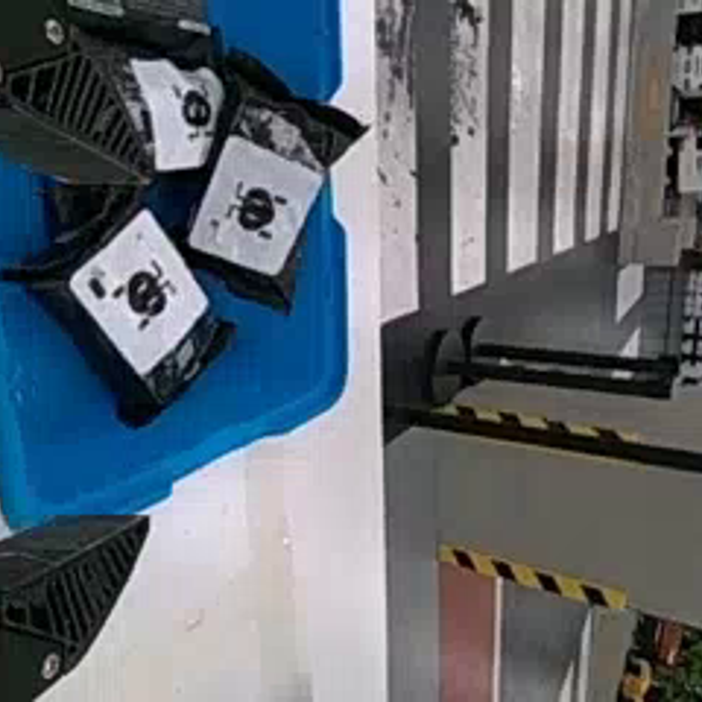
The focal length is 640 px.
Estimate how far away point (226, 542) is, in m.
0.455
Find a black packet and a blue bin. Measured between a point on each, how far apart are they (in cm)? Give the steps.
Black packet: pixel (109, 282), depth ≈ 29.5 cm
Blue bin: pixel (77, 466), depth ≈ 29.3 cm
Gap in the image plane ≈ 8.7 cm
Depth gap = 29.5 - 29.3 = 0.2 cm
Distance = √(gap in the image plane² + depth gap²) = √(8.7² + 0.2²) = 8.7 cm
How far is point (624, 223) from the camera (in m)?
6.295
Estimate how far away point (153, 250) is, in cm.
31.3
